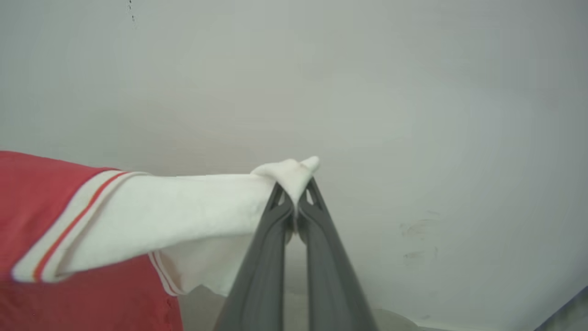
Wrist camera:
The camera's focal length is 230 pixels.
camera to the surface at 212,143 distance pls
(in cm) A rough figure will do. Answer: 51 centimeters
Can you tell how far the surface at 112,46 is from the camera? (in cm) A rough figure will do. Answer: 44 centimeters
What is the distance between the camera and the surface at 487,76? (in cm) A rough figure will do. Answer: 39 centimeters
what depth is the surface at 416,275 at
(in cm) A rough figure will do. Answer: 62 centimeters
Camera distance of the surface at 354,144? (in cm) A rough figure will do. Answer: 47 centimeters
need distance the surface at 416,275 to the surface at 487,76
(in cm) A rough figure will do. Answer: 53 centimeters
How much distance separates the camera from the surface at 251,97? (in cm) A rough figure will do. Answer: 45 centimeters
